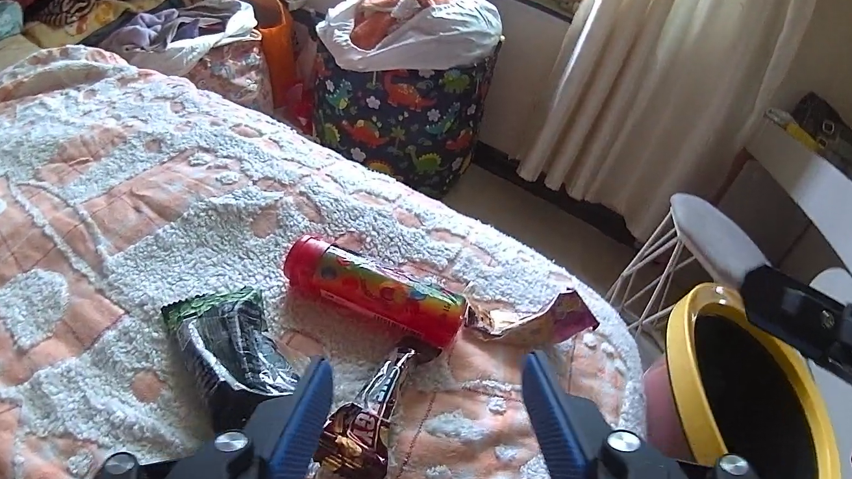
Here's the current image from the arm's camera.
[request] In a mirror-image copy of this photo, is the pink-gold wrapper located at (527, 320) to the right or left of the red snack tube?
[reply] left
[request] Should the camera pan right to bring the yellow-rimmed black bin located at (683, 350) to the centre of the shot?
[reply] yes
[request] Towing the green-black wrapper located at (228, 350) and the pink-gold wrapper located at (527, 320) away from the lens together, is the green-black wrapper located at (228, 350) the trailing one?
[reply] yes
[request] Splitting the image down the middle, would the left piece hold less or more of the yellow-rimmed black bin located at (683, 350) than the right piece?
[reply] less
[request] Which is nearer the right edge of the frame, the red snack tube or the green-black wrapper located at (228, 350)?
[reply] the red snack tube
